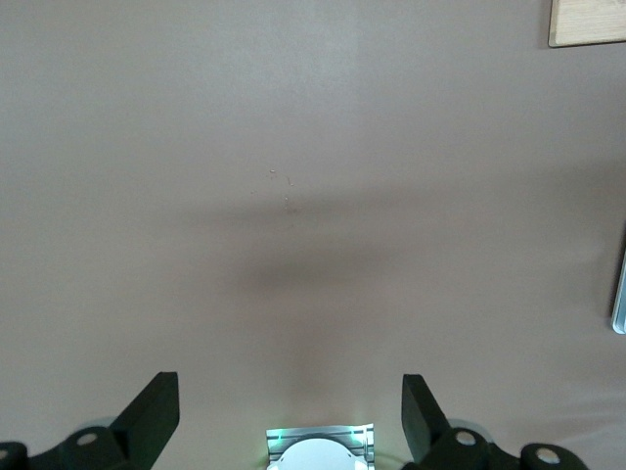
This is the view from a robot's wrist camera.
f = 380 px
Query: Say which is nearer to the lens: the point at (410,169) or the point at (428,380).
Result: the point at (410,169)
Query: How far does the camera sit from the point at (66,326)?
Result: 23.9 inches
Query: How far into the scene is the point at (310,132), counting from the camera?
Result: 20.6 inches
